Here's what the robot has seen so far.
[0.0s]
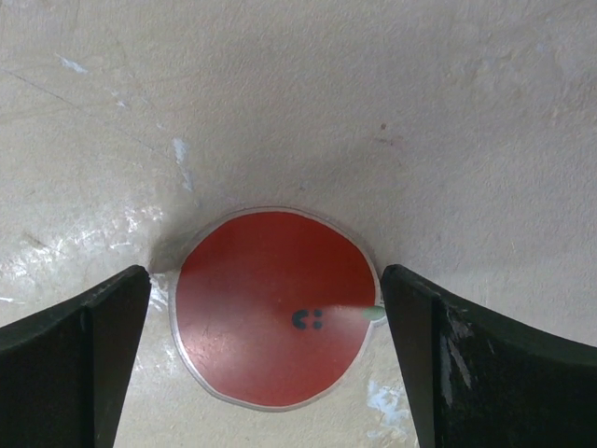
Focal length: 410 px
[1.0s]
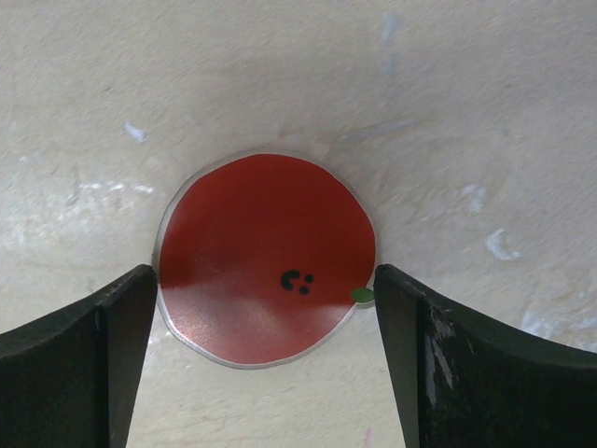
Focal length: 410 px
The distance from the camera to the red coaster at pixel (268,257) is 15 cm.
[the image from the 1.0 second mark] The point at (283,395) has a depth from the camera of 17 cm.
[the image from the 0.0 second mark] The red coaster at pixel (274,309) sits 15 cm from the camera.
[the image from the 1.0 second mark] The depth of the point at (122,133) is 13 cm.
